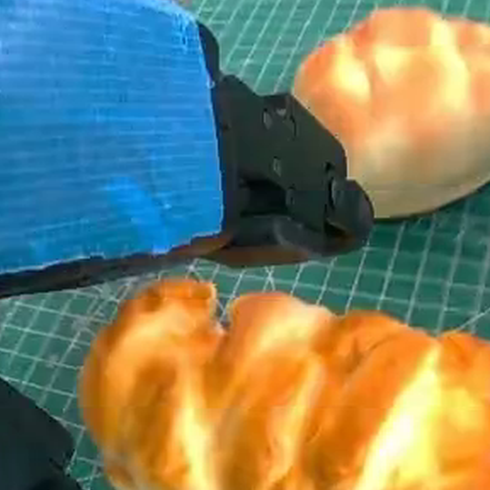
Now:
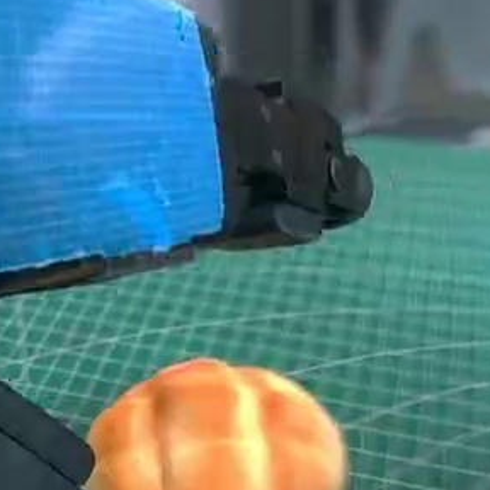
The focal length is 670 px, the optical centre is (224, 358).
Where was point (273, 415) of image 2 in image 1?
[471, 29]
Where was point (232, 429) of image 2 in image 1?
[434, 36]
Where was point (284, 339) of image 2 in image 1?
hidden
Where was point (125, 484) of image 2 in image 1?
[337, 86]
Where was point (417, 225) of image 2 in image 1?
out of view
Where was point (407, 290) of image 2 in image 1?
out of view
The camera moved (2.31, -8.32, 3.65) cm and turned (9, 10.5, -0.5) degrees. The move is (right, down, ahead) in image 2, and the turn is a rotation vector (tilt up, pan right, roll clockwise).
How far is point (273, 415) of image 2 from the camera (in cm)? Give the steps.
Same point in image 1: (471, 29)
Lens distortion: small
Without the rotation = (471, 29) rotated by (-9, -10.5, 0.5) degrees = (331, 165)
Parallax in y = 165 − 415 = -250 px
Pixels from centre = 165 − 358 = -193 px
Depth = (focal length × move down − pixels from centre × move ahead) ÷ parallax = (670 × (-8.32) − (-193) × 3.65) ÷ (-250) = (-5574.4 − (-704.45)) ÷ (-250) = -4869.95 ÷ (-250) = 19.5 cm
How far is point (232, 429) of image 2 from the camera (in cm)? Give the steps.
Same point in image 1: (434, 36)
Lens distortion: small
Without the rotation = (434, 36) rotated by (-9, -10.5, 0.5) degrees = (299, 168)
Parallax in y = 168 − 429 = -261 px
Pixels from centre = 168 − 358 = -190 px
Depth = (focal length × move down − pixels from centre × move ahead) ÷ parallax = (670 × (-8.32) − (-190) × 3.65) ÷ (-261) = (-5574.4 − (-693.5)) ÷ (-261) = -4880.9 ÷ (-261) = 18.7 cm
